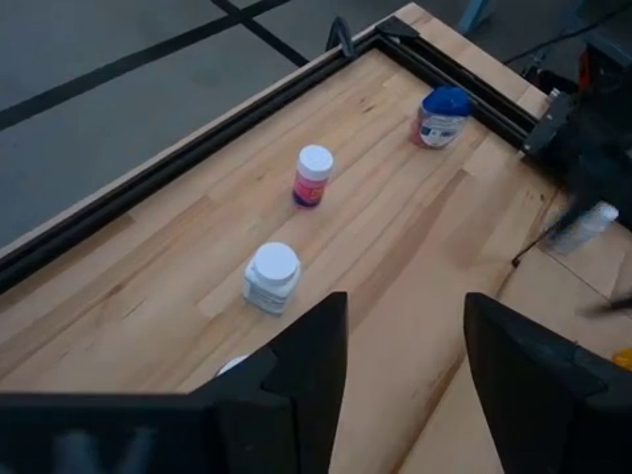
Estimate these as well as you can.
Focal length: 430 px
**Let's figure out how wide the blue-capped bottle at <445, 104> is.
[A] 25.2 cm
[B] 48.6 cm
[C] 13.1 cm
[D] 6.8 cm**
[D]

